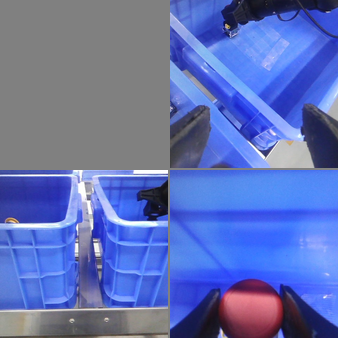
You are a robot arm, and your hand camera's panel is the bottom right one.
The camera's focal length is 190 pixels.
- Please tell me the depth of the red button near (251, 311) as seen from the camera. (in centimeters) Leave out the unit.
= 9.9
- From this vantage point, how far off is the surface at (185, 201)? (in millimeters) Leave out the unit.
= 66
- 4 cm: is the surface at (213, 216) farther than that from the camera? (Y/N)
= Y
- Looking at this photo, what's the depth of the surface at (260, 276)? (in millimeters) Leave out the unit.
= 150
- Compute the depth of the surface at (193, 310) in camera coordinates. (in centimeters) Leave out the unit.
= 8.8
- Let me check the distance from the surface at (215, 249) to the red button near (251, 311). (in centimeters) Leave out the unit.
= 3.9
